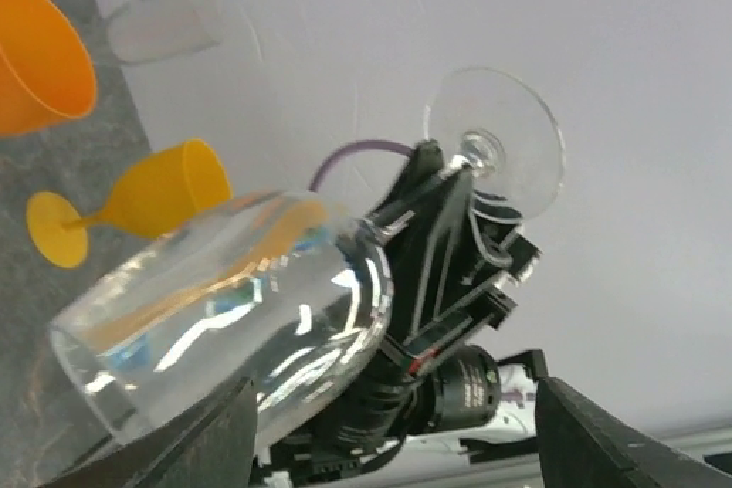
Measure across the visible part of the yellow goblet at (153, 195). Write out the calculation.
Real size ~ 18.6 cm
Opposite edges: (31, 238), (224, 171)
Size in pixels = sqrt((224 - 31)**2 + (238 - 171)**2) = 204 px
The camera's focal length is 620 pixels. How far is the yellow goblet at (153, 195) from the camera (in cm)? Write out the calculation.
Distance = focal length * real size / size in pixels = 620 * 18.6 / 204 = 56.5 cm
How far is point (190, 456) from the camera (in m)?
0.099
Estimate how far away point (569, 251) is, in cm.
80.1
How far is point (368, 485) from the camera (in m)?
0.946
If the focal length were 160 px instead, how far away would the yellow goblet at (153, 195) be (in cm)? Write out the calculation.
Distance = focal length * real size / size in pixels = 160 * 18.6 / 204 = 14.6 cm
